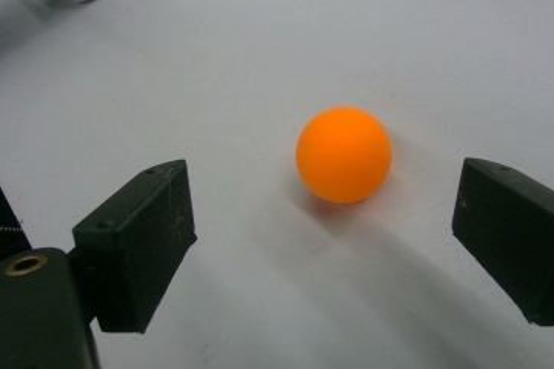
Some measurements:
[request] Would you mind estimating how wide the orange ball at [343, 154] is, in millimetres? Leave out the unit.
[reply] 38
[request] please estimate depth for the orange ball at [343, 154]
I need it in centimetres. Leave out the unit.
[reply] 12.7
